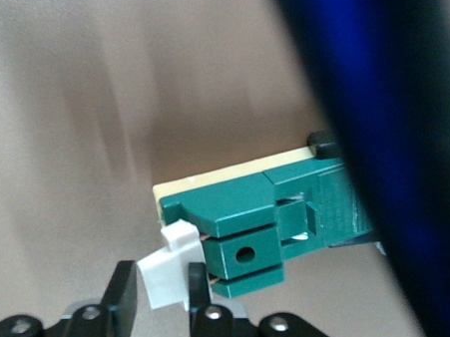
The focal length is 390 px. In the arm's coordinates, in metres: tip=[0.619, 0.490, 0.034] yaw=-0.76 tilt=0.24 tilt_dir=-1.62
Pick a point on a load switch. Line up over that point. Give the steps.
Load switch: at (264, 224)
Spot straight below the gripper: (161, 286)
Offset right in the picture ≈ 0.044 m
Offset up in the picture ≈ 0.026 m
Picture right, in the arm's axes = (cos(yaw), sin(yaw)) = (cos(-0.76), sin(-0.76)) = (0.725, -0.689)
Picture up, in the arm's axes = (-sin(yaw), cos(yaw)) = (0.689, 0.725)
Move = offset right × picture right + offset up × picture up = 0.044 × (0.725, -0.689) + 0.026 × (0.689, 0.725) = (0.050, -0.011) m
Goal = tip + move = (0.619, 0.490) + (0.050, -0.011) = (0.669, 0.479) m
Length of the move = √(0.050² + (-0.011)²) = 0.051 m
Already lined up (within 0.02 m)? 0.051 ≥ 0.02, so no
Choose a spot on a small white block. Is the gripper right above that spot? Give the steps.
Small white block: at (166, 277)
Spot straight below the gripper: (161, 286)
Offset right in the picture ≈ 0.002 m
Offset up in the picture ≈ 0.008 m
Picture right, in the arm's axes = (cos(yaw), sin(yaw)) = (cos(-0.76), sin(-0.76)) = (0.725, -0.689)
Picture up, in the arm's axes = (-sin(yaw), cos(yaw)) = (0.689, 0.725)
Move = offset right × picture right + offset up × picture up = 0.002 × (0.725, -0.689) + 0.008 × (0.689, 0.725) = (0.007, 0.004) m
Goal = tip + move = (0.619, 0.490) + (0.007, 0.004) = (0.626, 0.494) m
Length of the move = √(0.007² + 0.004²) = 0.008 m
Lined up (within 0.02 m)? 0.008 < 0.02, so yes
